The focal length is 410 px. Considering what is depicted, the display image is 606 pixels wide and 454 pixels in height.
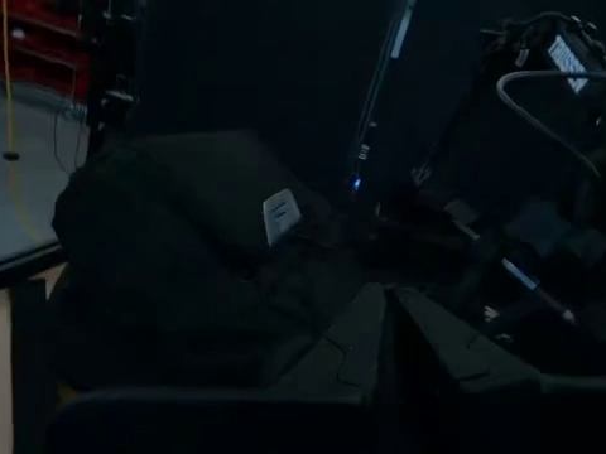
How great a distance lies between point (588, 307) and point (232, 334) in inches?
11.10

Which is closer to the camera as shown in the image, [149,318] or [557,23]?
[149,318]

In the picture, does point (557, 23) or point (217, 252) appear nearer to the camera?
point (217, 252)

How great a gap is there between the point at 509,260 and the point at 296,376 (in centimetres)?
35.3

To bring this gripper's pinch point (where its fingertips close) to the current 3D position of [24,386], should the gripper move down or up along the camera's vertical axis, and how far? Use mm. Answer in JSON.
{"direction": "down", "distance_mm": 93}

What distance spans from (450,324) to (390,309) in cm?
1.5

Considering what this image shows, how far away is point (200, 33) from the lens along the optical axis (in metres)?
1.33

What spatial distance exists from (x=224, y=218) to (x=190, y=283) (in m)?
0.06

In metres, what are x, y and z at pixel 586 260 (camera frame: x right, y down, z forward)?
(0.234, 0.028, 0.315)

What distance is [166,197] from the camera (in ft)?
1.00

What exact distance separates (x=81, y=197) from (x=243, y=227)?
0.379 ft

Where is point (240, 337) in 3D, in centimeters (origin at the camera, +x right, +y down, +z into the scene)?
(-4.4, 7.9, 29.7)

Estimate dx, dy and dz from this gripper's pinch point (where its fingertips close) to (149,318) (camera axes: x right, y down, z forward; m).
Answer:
(-0.128, 0.044, 0.190)

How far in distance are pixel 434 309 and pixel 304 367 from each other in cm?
3.4

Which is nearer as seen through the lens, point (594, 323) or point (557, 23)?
point (594, 323)

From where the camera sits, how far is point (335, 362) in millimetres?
64

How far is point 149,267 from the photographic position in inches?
11.73

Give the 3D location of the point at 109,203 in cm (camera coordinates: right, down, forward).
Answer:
(-13.6, -1.6, 30.1)

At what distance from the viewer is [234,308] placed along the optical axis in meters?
0.30

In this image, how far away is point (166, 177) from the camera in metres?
0.31

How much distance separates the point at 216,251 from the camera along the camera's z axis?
12.32 inches

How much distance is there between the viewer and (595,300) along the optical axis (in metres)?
0.31

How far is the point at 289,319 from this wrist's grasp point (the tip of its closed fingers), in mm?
218

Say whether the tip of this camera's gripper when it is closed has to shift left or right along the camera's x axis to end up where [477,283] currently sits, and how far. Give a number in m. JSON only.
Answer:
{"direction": "right", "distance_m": 0.145}

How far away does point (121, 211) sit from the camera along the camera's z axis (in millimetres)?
300
